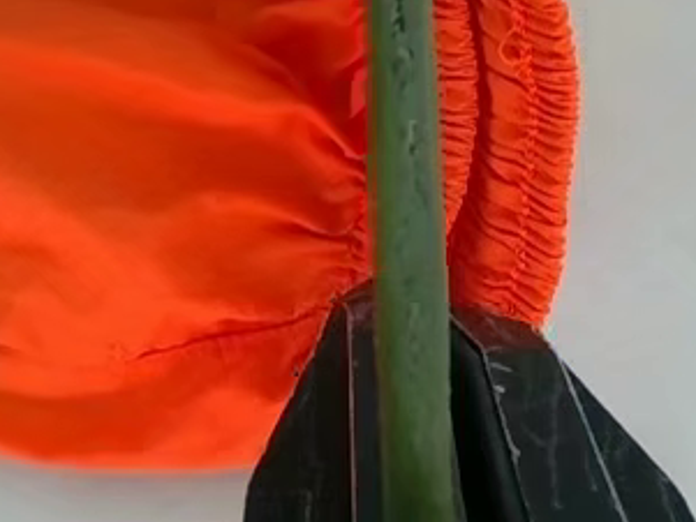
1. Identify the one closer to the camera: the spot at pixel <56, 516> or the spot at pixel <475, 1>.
the spot at pixel <475, 1>
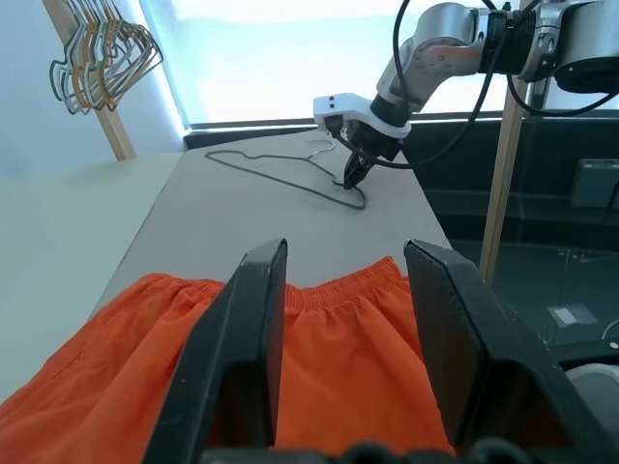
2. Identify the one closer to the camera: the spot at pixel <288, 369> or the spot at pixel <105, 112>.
the spot at pixel <288, 369>
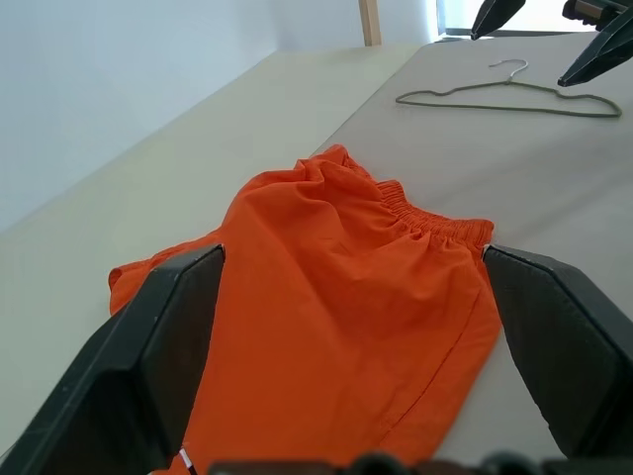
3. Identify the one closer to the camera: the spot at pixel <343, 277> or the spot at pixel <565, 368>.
the spot at pixel <565, 368>
